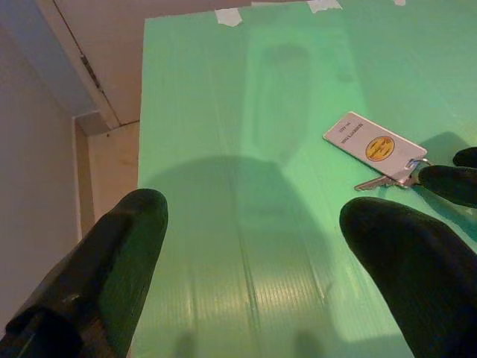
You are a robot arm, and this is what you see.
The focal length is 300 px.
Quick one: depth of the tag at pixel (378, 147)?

27.2 centimetres or so.

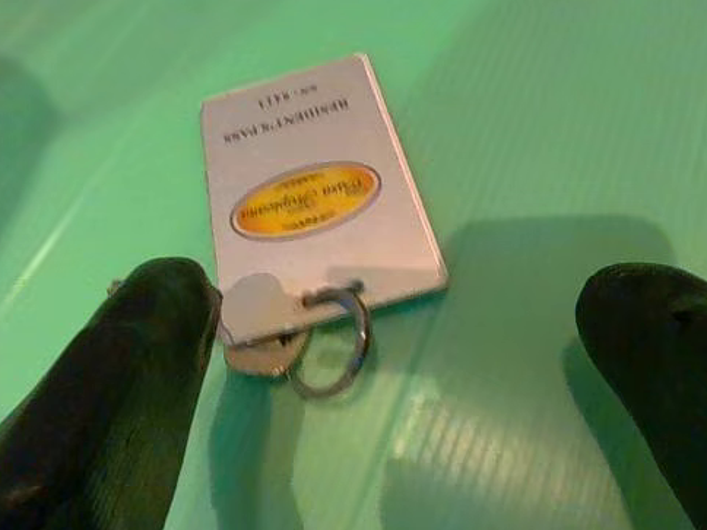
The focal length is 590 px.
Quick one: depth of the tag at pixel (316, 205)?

13.3 centimetres or so.

